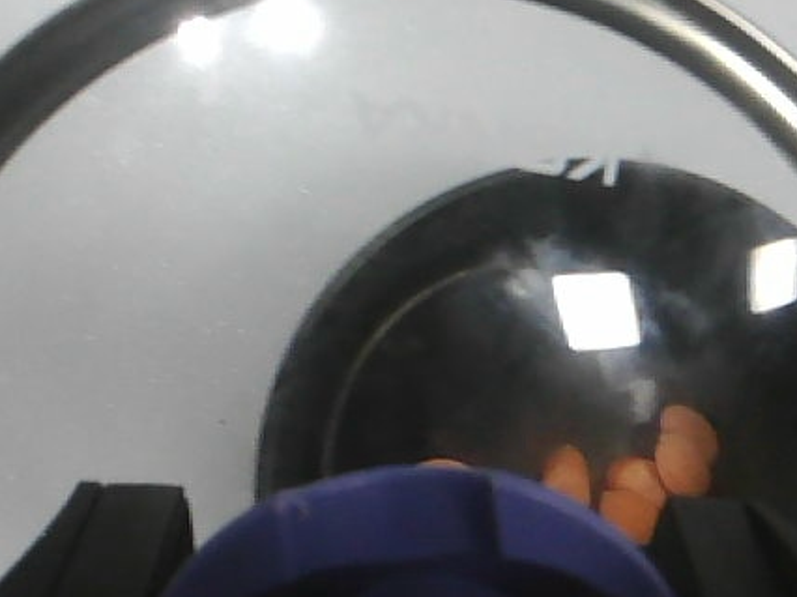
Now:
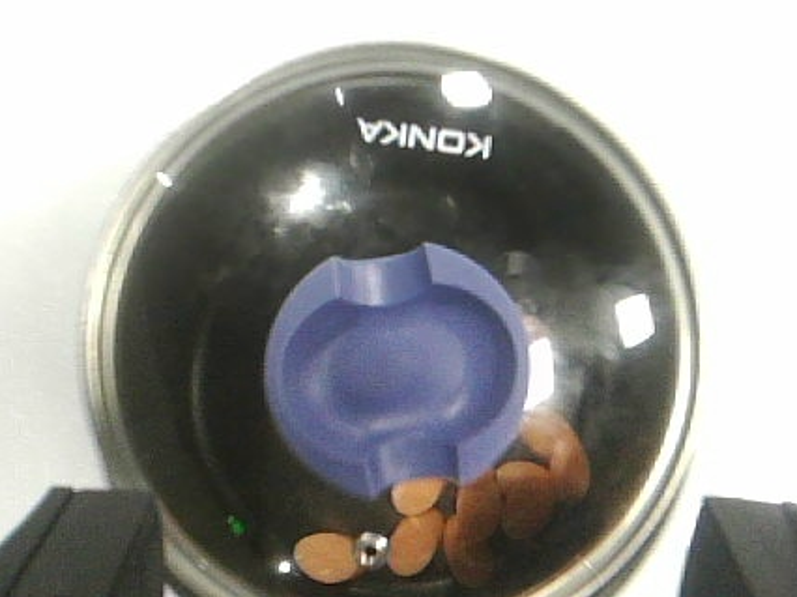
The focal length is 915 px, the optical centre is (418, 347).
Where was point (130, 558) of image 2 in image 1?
on the gripper
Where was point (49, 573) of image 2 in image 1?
on the gripper
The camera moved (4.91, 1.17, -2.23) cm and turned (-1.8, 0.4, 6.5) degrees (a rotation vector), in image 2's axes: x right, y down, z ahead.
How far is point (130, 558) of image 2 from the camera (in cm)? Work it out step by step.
In image 1: it moves with the camera, so can't triangulate
Estimated depth ≈ 9.3 cm
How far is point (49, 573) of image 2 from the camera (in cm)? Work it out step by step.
In image 1: it moves with the camera, so can't triangulate
Estimated depth ≈ 8.9 cm
